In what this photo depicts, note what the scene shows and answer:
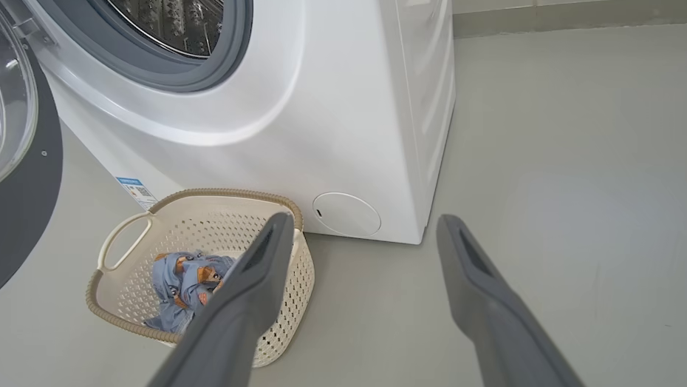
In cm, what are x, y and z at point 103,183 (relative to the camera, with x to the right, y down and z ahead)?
(-62.1, -2.5, 94.7)

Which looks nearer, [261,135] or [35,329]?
[261,135]

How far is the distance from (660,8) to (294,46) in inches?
36.79

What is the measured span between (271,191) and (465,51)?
694mm

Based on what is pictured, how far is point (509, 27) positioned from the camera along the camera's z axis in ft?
3.024

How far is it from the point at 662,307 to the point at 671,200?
177mm

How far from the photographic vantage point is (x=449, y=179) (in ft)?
2.081

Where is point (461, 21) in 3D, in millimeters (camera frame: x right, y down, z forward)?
(327, -472, 956)

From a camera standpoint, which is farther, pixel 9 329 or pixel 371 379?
pixel 9 329

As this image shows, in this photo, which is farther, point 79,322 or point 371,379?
point 79,322

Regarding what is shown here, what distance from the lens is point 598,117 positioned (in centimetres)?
64.1

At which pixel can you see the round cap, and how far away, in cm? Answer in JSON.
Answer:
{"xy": [346, 213], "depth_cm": 53.2}

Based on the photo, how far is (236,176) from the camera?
55.4 cm

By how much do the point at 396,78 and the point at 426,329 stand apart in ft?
1.024

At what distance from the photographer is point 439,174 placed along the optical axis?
62.9 cm

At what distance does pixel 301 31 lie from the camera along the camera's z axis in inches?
13.47

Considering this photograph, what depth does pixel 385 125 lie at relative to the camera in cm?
38.9

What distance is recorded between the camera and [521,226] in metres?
0.532
